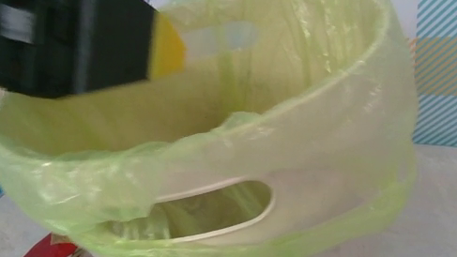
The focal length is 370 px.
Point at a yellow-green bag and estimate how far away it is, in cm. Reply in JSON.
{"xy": [349, 118], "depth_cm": 16.0}
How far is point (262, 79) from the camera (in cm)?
38.8
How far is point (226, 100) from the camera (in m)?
0.407
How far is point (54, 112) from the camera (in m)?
0.285
